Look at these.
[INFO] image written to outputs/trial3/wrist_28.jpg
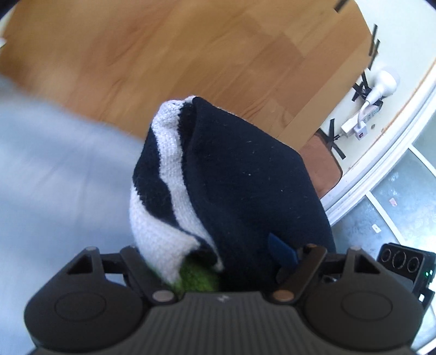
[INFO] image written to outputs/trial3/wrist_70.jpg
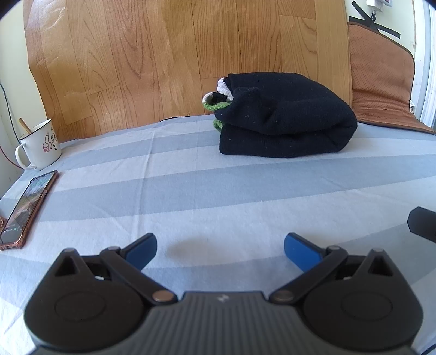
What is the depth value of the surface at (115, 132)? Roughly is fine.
Its depth is about 372 mm.
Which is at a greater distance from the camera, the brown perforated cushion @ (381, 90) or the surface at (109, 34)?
The more distant is the brown perforated cushion @ (381, 90).
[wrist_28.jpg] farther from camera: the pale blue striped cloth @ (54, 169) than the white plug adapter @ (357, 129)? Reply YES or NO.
NO
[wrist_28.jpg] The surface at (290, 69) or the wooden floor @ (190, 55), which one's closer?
The wooden floor @ (190, 55) is closer.
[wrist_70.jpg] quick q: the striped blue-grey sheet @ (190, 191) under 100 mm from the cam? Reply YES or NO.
NO
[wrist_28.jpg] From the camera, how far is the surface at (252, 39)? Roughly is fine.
Approximately 285 mm.
